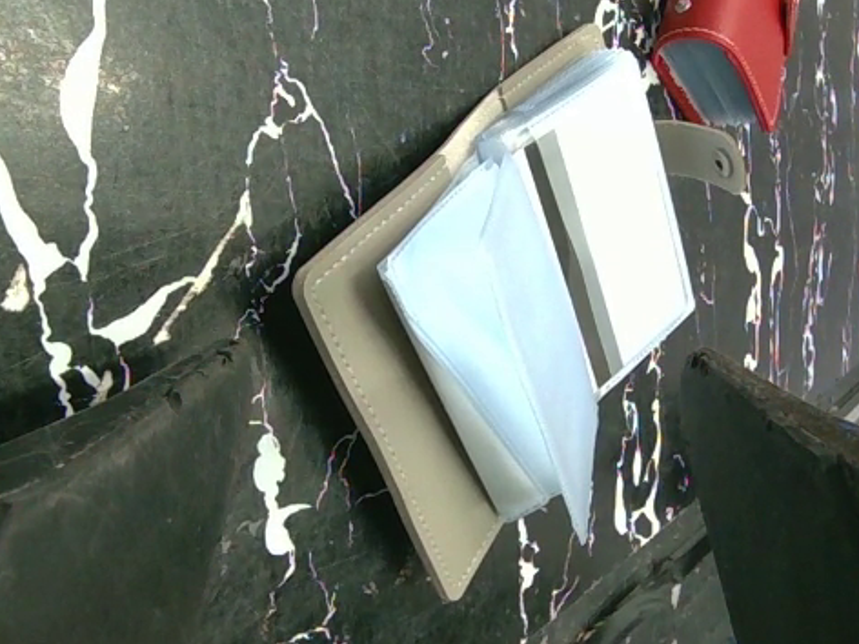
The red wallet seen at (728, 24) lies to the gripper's right.
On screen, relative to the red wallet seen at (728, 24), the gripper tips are lower.
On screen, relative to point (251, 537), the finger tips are higher.
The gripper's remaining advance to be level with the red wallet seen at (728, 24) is 17.8 cm.
